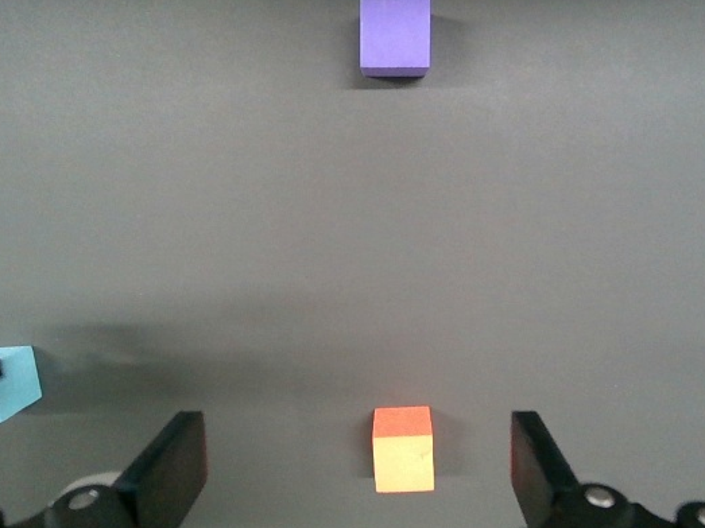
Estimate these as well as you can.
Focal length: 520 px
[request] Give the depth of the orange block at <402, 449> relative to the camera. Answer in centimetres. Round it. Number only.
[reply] 53
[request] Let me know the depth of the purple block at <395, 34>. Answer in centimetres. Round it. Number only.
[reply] 45
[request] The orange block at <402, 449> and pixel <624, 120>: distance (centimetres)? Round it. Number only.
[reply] 40
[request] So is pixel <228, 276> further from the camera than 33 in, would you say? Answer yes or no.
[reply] no
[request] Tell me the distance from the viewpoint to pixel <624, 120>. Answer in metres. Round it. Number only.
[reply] 0.50
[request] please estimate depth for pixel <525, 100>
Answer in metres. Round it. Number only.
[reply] 0.50
